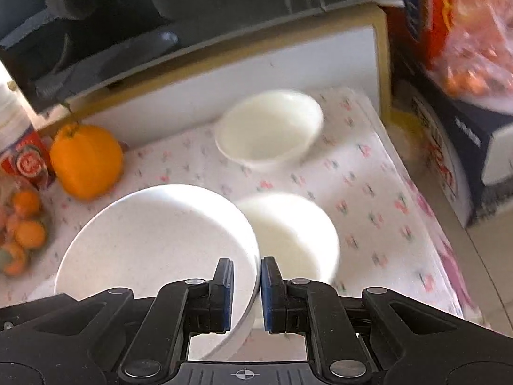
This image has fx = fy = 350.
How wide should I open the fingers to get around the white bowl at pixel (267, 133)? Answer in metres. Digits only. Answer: 0.112
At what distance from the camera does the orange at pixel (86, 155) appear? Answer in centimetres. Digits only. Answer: 38.0
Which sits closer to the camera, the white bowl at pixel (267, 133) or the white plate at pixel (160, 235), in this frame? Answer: white plate
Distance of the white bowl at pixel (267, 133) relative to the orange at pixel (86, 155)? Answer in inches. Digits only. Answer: 8.4
